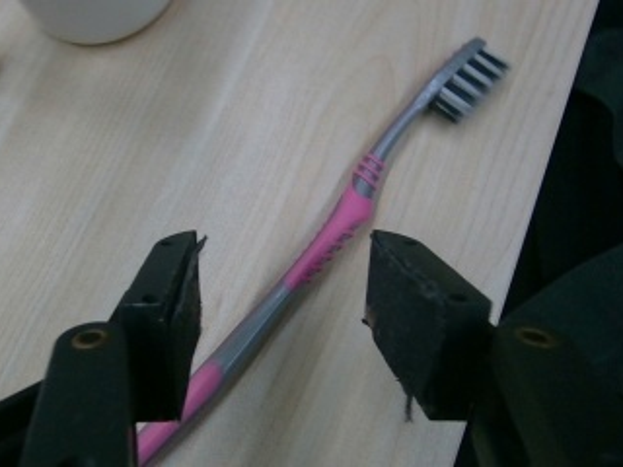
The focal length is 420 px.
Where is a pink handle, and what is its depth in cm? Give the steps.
Location: (355, 207)
Edge pixels: (300, 285), (363, 196)
Size in the image = √((363 − 300)² + (285 − 196)²) = 109 px
Physical size ≈ 3.5 cm
Distance = focal length × physical size ÷ size in the image = 420 × 3.5 ÷ 109 = 13.5 cm
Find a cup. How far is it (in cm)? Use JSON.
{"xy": [82, 22], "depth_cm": 16.0}
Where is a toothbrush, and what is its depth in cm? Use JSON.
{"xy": [468, 74], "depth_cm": 14.0}
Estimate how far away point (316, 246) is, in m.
0.134
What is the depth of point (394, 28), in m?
0.158
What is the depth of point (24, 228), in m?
0.157
